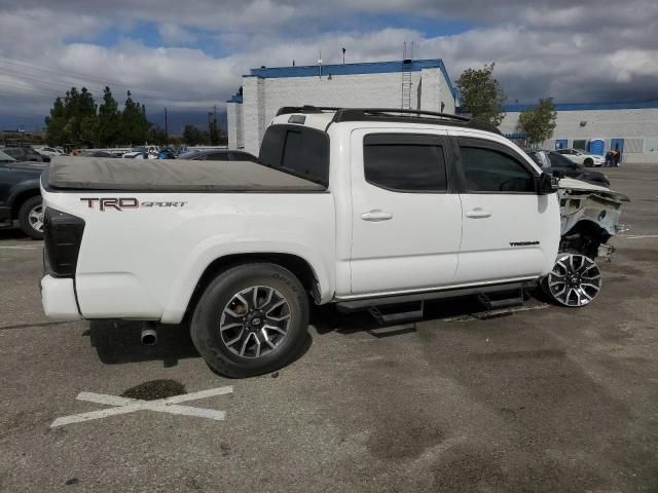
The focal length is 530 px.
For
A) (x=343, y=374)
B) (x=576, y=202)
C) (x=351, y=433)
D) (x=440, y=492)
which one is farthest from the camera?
(x=576, y=202)

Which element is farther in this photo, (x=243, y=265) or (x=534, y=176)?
(x=534, y=176)

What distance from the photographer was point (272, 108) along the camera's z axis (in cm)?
2978

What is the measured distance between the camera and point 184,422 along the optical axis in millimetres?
3414

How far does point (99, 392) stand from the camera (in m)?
3.76

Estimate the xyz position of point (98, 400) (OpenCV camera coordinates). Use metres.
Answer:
(-1.60, 1.06, 3.66)

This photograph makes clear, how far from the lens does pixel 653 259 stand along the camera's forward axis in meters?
8.54

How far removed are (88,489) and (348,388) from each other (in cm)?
182

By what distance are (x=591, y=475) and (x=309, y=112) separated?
390 cm

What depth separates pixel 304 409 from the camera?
3604mm

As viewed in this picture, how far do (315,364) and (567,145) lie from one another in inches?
2184

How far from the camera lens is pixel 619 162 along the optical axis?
48.7 metres

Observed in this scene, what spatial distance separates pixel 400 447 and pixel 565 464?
37.5 inches

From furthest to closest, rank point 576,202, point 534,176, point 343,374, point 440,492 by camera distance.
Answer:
point 576,202, point 534,176, point 343,374, point 440,492

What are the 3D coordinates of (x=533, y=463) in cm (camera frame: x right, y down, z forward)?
(118, 126, 306)

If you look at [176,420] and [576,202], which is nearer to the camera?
[176,420]

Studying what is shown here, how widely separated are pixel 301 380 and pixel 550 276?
3263 mm

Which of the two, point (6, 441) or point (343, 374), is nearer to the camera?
point (6, 441)

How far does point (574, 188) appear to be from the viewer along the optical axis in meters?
5.93

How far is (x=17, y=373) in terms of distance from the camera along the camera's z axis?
405 centimetres

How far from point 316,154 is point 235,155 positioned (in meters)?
10.4

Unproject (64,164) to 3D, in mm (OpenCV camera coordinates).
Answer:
(-2064, -637, 4125)

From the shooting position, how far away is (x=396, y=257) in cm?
436
